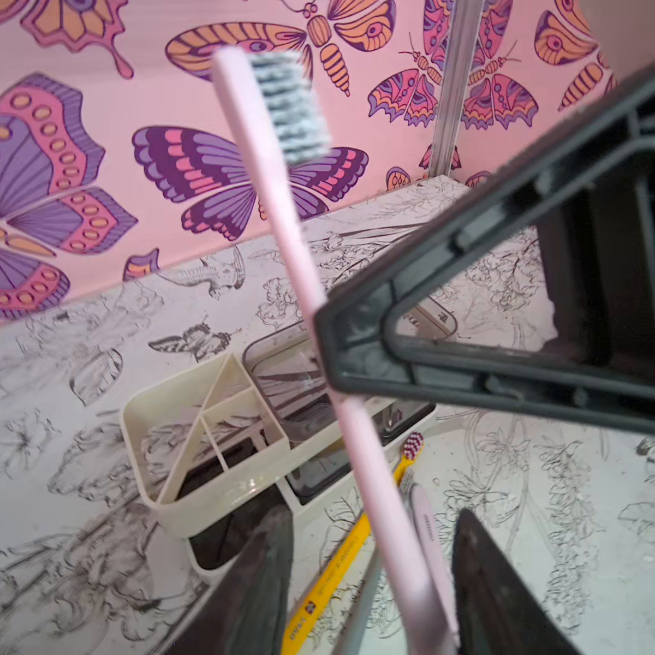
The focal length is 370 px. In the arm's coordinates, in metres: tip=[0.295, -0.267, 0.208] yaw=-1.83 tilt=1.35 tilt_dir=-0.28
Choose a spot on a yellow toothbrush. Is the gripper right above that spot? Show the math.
Yellow toothbrush: at (315, 601)
Where the gripper would land: (373, 528)
Gap right in the image ≈ -0.025 m
Gap up in the image ≈ 0.035 m, ignoring height (the point only appears below the landing spot because of the viewpoint)
Image right, in the arm's axes = (cos(yaw), sin(yaw)) = (cos(-1.83), sin(-1.83)) = (-0.256, -0.967)
Image up, in the arm's axes = (-sin(yaw), cos(yaw)) = (0.967, -0.256)
Move = gap right × image right + gap up × image up = -0.025 × (-0.256, -0.967) + 0.035 × (0.967, -0.256) = (0.040, 0.015) m
Goal = tip + move = (0.295, -0.267) + (0.040, 0.015) = (0.335, -0.252) m
Distance to move = √(0.040² + 0.015²) = 0.043 m
Lined up (within 0.02 m)? 0.043 ≥ 0.02, so no
